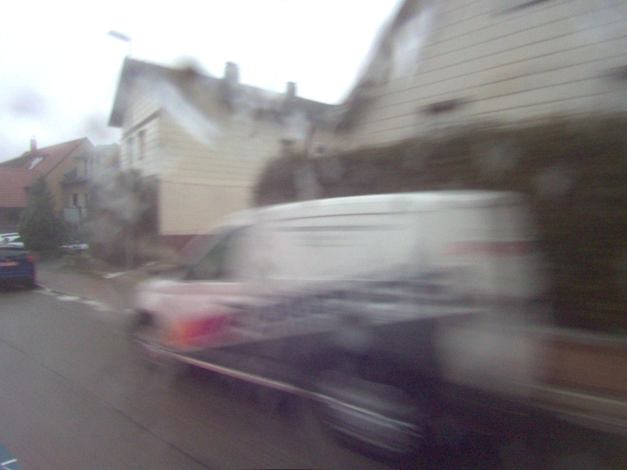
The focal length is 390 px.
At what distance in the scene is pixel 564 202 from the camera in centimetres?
481

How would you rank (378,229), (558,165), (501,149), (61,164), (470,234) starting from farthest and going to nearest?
(61,164), (501,149), (558,165), (378,229), (470,234)

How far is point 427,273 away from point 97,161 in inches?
1362

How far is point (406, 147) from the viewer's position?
622 cm

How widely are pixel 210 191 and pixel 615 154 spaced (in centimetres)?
1363

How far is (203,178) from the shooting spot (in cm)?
1589

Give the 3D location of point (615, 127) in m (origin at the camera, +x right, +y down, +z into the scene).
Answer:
(3.43, -1.19, 4.70)

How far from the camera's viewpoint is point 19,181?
35985 millimetres

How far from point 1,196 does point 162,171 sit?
29.4 meters

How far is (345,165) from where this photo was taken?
736cm

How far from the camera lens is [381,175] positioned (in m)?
6.69

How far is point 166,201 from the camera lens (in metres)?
14.8

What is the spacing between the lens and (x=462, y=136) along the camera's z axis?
583 centimetres

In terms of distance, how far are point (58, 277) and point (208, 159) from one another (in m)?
7.54

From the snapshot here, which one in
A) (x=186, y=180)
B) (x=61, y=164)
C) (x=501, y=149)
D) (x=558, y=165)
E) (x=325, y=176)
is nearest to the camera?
(x=558, y=165)

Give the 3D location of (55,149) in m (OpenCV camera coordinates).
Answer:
(-29.23, -9.44, 42.42)

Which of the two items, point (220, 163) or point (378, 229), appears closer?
point (378, 229)

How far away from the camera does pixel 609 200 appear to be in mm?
4640

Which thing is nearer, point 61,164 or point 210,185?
point 210,185

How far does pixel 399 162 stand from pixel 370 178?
26.0 inches

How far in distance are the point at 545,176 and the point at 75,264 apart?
60.0 ft

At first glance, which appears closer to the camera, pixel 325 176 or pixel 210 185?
pixel 325 176

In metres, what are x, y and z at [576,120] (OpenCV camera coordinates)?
(3.31, -1.42, 5.18)
